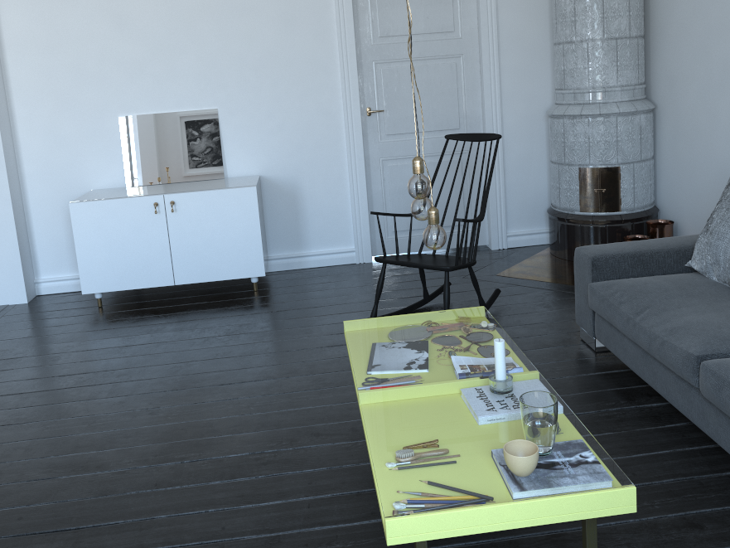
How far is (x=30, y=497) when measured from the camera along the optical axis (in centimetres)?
273

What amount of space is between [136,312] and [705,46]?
3898mm

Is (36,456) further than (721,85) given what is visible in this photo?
No

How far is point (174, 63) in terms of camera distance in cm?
504

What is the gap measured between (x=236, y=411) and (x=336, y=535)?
1.03 meters

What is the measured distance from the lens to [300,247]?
547 centimetres

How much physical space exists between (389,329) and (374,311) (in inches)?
231

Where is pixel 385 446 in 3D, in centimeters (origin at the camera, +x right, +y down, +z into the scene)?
(27, 225, 989)

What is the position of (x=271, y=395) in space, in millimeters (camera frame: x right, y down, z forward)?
(-425, 548, 3397)

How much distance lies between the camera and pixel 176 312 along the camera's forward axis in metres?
4.72

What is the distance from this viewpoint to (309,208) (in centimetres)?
540

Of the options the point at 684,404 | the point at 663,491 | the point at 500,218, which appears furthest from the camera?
the point at 500,218

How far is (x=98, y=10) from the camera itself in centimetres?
489

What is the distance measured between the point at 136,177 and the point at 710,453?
159 inches

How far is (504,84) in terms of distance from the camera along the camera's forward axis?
17.4 feet

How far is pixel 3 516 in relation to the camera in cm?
263

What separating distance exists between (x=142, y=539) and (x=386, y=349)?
24.7 ft

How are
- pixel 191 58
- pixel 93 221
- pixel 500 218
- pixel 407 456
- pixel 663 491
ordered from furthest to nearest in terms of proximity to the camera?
pixel 407 456 → pixel 500 218 → pixel 191 58 → pixel 93 221 → pixel 663 491

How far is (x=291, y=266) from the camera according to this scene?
5484 mm

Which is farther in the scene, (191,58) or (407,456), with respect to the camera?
(407,456)

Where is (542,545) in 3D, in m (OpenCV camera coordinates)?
(0.52, 0.80, 2.25)

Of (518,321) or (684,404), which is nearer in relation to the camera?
(684,404)

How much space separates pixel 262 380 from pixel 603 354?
1.64 metres
